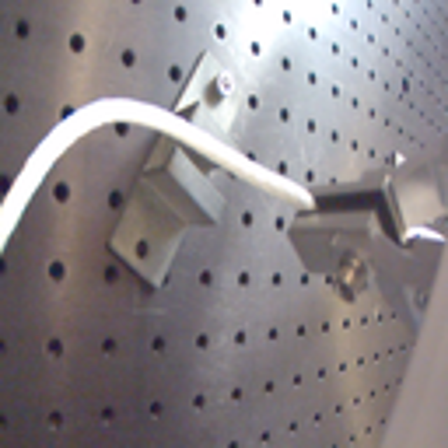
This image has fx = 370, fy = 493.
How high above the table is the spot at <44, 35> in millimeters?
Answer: Approx. 0 mm
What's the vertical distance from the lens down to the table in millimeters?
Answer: Approx. 156 mm
